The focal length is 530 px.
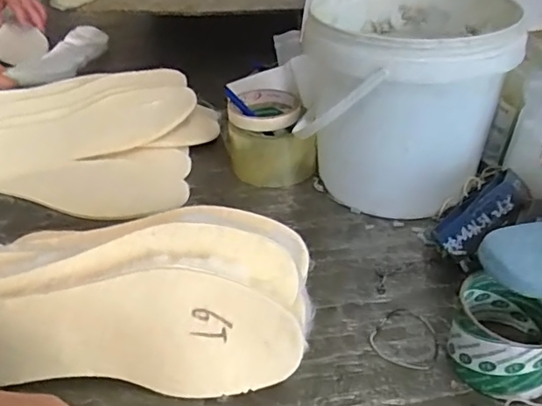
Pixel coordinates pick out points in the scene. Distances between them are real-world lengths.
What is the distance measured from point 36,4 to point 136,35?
197mm

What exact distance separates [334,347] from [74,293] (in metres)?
0.209

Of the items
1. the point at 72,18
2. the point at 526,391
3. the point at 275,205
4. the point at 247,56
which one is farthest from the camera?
the point at 72,18

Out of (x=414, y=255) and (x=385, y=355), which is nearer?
(x=385, y=355)

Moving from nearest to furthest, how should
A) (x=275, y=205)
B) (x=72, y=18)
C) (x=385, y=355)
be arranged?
(x=385, y=355)
(x=275, y=205)
(x=72, y=18)

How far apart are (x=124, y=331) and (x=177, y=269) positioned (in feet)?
0.198

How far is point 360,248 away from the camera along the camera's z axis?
0.536 meters

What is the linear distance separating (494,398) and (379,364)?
0.281 feet

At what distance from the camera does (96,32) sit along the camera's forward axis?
100.5 cm

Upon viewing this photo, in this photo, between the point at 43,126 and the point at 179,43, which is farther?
the point at 179,43

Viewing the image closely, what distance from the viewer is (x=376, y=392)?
0.403 meters

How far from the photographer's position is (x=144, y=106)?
2.277ft

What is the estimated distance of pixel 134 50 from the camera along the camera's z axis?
3.588 ft

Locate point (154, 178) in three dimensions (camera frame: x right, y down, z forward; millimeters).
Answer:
(-138, -29, 634)

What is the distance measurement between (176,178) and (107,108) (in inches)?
6.10

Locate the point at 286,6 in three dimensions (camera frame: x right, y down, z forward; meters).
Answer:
(0.026, -0.322, 0.874)

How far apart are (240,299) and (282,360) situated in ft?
0.176

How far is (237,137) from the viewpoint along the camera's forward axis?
2.064 ft

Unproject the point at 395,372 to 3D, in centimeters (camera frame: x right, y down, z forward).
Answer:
(9.7, 13.2, 41.8)

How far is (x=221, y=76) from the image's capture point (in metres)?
1.023

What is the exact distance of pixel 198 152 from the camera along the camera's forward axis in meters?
0.679

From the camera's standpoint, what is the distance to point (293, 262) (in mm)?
412

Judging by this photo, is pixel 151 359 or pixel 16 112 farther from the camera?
pixel 16 112
